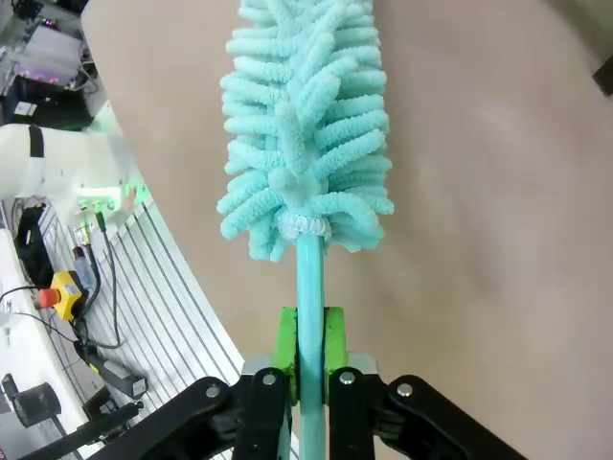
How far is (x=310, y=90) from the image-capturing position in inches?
4.34

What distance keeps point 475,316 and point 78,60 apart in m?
2.381

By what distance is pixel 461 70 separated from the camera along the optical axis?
0.242m

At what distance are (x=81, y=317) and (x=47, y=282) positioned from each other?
520mm

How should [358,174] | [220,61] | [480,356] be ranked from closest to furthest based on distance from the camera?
[358,174]
[480,356]
[220,61]

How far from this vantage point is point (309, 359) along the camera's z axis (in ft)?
0.390

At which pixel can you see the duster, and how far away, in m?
[307,125], 0.112 m

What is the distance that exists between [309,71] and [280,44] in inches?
0.71

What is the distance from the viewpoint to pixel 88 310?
0.624 metres

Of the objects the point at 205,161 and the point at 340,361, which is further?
the point at 205,161

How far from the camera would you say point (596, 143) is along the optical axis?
204 millimetres

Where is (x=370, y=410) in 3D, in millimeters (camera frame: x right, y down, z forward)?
(18, 49, 88)

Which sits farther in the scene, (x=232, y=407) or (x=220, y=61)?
(x=220, y=61)

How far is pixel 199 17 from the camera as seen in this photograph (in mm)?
326

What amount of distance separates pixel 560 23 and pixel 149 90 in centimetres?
43.6

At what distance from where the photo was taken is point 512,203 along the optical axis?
0.236 metres

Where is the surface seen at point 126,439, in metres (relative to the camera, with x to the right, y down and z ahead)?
(-0.047, 0.053, 0.071)

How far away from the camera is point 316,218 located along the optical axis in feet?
0.391
